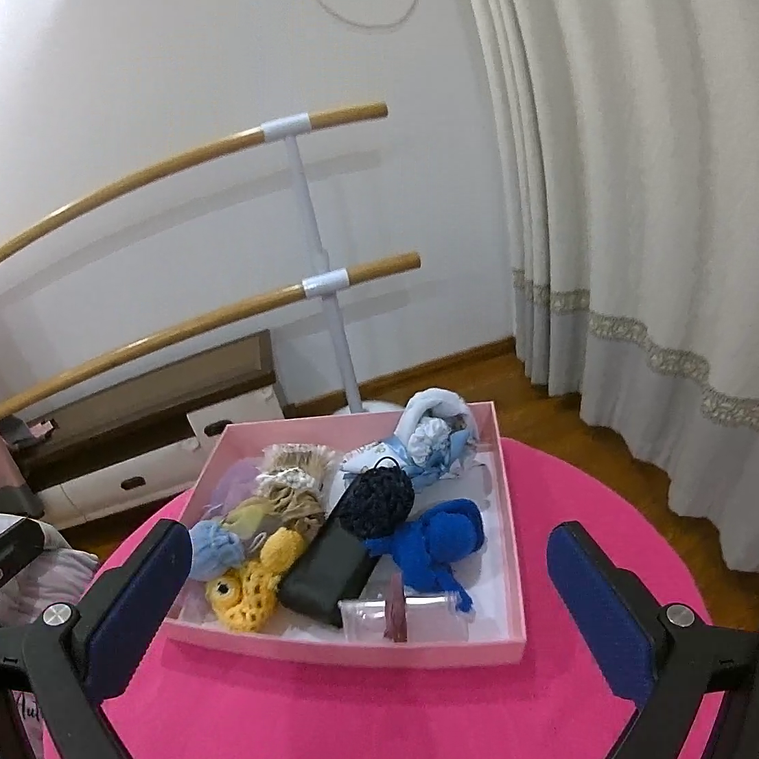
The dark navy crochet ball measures 0.051 m across.
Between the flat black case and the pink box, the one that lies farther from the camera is the flat black case.
